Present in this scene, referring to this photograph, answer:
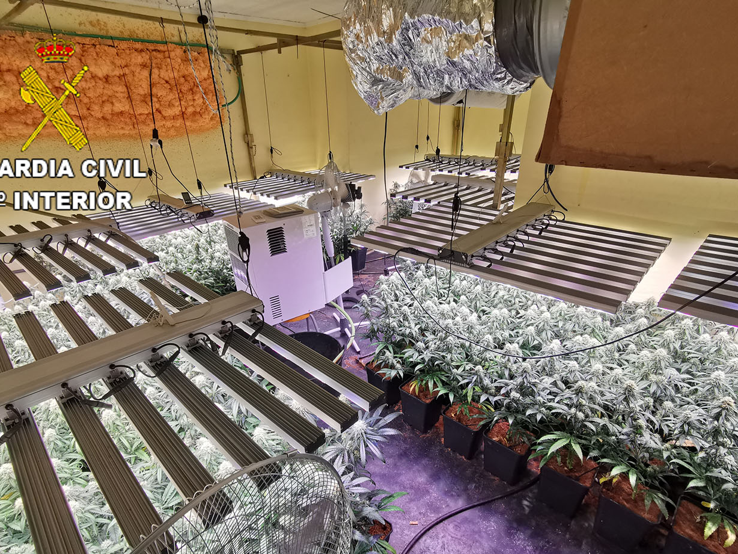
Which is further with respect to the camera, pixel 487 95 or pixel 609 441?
pixel 487 95

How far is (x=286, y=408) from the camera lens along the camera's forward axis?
0.93 meters

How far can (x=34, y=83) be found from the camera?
14.4 feet

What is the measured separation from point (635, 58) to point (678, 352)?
3224 mm

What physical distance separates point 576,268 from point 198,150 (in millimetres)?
5971

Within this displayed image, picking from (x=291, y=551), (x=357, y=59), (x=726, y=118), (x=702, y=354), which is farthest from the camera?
(x=702, y=354)

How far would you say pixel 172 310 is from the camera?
1.53 m

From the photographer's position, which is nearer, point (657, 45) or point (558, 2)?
point (657, 45)

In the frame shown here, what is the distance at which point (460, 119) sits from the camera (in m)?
9.21

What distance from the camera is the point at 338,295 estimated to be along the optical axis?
376cm

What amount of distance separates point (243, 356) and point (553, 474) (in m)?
2.55

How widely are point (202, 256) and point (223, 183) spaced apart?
6.91 feet

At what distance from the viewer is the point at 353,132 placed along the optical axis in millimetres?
6876

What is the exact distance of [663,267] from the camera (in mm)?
3718

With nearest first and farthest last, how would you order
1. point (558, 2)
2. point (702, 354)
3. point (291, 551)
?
point (291, 551)
point (558, 2)
point (702, 354)

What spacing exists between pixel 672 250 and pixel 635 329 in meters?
1.14

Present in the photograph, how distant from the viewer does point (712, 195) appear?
3.34 meters

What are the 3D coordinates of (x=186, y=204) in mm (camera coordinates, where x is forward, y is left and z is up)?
(4030, 2102, 825)

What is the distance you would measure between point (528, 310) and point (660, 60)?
3.08 m

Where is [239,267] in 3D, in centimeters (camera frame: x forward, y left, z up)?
(317, 117, 9)

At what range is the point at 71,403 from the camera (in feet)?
3.24

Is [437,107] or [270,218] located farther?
[437,107]

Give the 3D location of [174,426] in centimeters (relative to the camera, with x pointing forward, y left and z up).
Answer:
(234, 130, -99)
